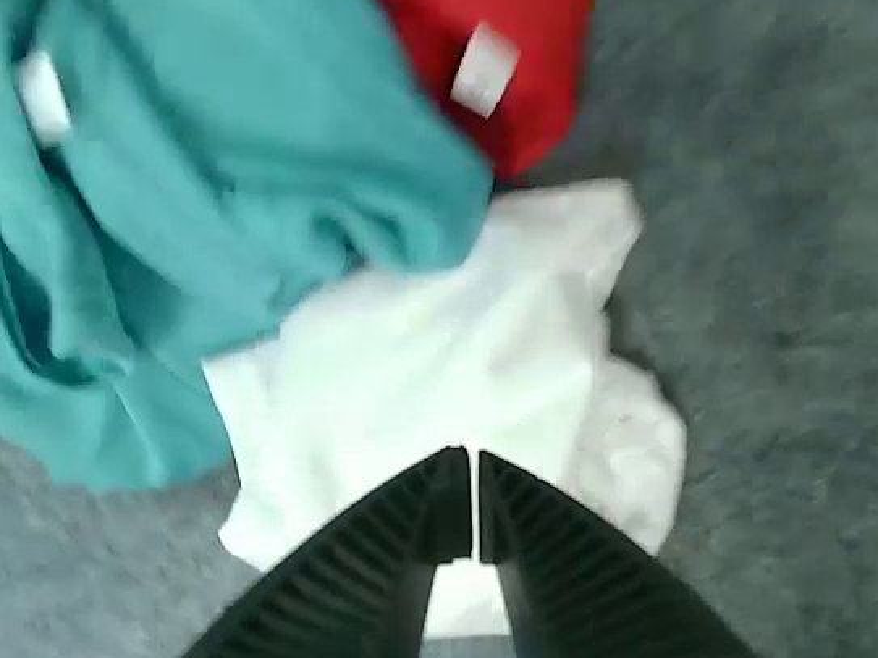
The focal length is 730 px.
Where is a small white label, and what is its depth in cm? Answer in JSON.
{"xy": [490, 57], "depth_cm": 19.8}
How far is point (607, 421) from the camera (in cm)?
23.1
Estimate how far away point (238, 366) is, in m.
0.223
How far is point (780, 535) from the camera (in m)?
0.253
